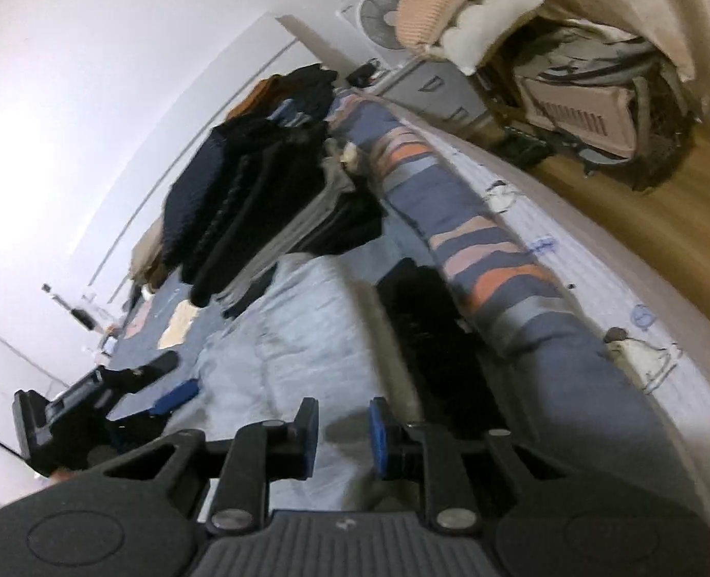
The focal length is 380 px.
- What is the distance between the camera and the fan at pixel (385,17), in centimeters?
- 120.9 cm
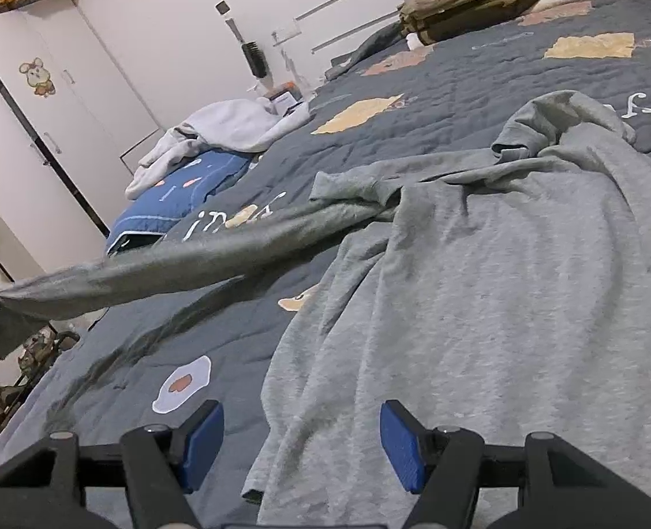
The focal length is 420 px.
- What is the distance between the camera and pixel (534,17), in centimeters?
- 104.7 cm
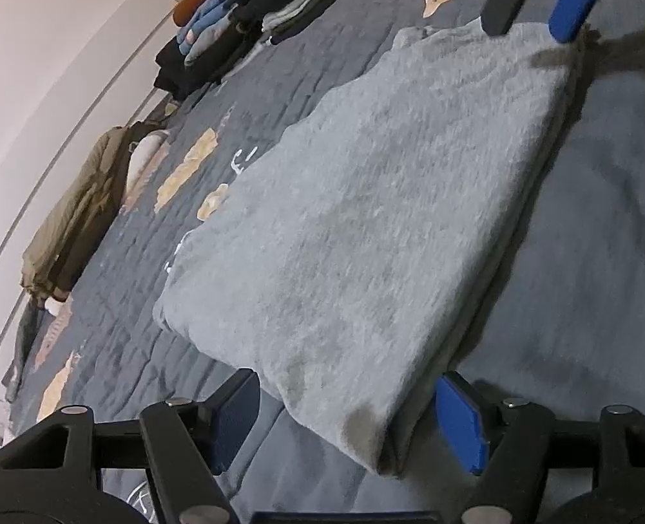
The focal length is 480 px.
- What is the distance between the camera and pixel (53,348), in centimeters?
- 116.8 cm
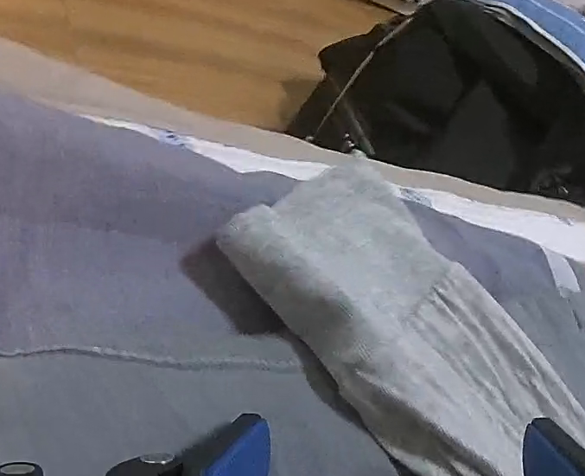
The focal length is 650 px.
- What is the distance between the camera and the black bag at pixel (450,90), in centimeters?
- 75.9 cm
